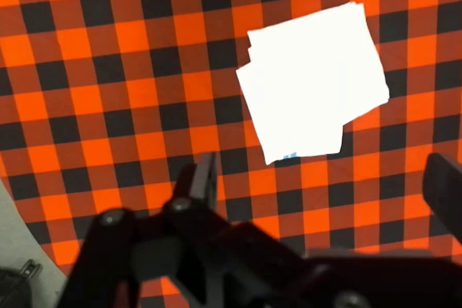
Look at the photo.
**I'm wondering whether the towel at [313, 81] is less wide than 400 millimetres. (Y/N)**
Y

